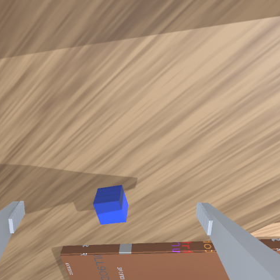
(1) Give the along-axis distance from the fingertip plane to the block. (Unit: cm) Format: JSON
Solution: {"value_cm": 2.6}
